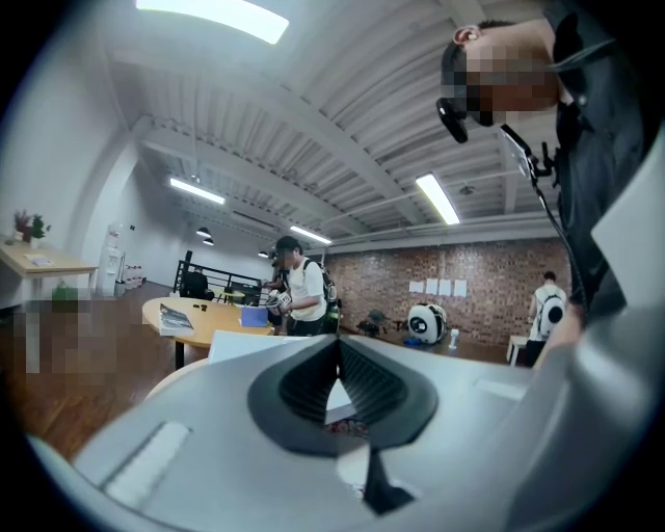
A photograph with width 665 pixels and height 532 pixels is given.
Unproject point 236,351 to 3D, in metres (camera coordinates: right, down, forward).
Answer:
(-0.190, 0.182, 0.255)

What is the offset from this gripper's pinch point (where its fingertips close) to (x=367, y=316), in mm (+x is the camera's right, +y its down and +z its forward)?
(785, 1271, 3369)

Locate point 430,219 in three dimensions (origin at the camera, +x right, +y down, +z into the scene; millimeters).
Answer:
(2050, -835, 2947)

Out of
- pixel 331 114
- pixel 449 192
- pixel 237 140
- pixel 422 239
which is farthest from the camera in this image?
pixel 422 239

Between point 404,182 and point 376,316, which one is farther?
point 376,316

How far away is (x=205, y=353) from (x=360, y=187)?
9.145 ft

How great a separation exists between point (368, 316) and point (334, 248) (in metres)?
2.364

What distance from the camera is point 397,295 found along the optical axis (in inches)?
121.68

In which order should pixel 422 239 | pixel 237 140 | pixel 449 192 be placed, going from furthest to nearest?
pixel 422 239, pixel 449 192, pixel 237 140

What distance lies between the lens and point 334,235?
4.836m

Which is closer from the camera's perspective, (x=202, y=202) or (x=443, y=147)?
(x=443, y=147)

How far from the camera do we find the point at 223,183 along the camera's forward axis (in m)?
2.806

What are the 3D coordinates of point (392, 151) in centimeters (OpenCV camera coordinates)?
(72.4, -132.8, 163.7)

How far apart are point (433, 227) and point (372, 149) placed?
5.502 ft

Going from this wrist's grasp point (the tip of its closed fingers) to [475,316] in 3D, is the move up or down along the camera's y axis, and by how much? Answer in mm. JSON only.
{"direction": "down", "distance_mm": 859}

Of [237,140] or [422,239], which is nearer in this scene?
[237,140]

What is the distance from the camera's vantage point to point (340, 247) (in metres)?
4.798

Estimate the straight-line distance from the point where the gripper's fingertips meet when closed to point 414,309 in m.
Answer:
1.432

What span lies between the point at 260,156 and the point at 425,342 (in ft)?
10.380

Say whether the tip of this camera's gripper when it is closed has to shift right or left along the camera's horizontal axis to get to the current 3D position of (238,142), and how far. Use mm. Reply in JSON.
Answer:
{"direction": "left", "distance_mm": 1378}

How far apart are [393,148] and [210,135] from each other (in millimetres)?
2549

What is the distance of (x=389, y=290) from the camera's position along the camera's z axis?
326.7 cm

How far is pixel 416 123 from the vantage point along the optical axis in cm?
118.6

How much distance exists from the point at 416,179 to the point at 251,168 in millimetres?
2416

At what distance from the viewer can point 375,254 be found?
3.807 metres

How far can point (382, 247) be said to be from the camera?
11.951 ft

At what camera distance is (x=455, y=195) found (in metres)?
2.034
